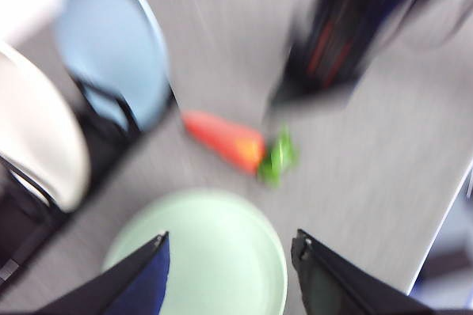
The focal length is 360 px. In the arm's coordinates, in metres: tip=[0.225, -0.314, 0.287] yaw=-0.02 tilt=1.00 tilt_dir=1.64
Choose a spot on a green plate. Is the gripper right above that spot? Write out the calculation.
Green plate: at (225, 296)
Going straight down, the gripper lands: below the image
Gap right in the image ≈ -0.048 m
Gap up in the image ≈ 0.064 m
Image right, in the arm's axes = (cos(yaw), sin(yaw)) = (cos(-0.02), sin(-0.02)) = (1.000, -0.020)
Image up, in the arm's axes = (-sin(yaw), cos(yaw)) = (0.020, 1.000)
Move = gap right × image right + gap up × image up = -0.048 × (1.000, -0.020) + 0.064 × (0.020, 1.000) = (-0.047, 0.065) m
New position = tip + move = (0.225, -0.314) + (-0.047, 0.065) = (0.178, -0.249) m
Length of the move = √((-0.047)² + 0.065²) = 0.080 m
Lined up (within 0.02 m)? 0.080 ≥ 0.02, so no
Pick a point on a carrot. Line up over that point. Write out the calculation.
Carrot: at (238, 143)
Going straight down, the gripper lands: below the image
Gap right in the image ≈ -0.026 m
Gap up in the image ≈ 0.240 m
Image right, in the arm's axes = (cos(yaw), sin(yaw)) = (cos(-0.02), sin(-0.02)) = (1.000, -0.020)
Image up, in the arm's axes = (-sin(yaw), cos(yaw)) = (0.020, 1.000)
Move = gap right × image right + gap up × image up = -0.026 × (1.000, -0.020) + 0.240 × (0.020, 1.000) = (-0.021, 0.241) m
New position = tip + move = (0.225, -0.314) + (-0.021, 0.241) = (0.204, -0.073) m
Length of the move = √((-0.021)² + 0.241²) = 0.242 m
Lined up to begin with (within 0.02 m)? 0.242 ≥ 0.02, so no
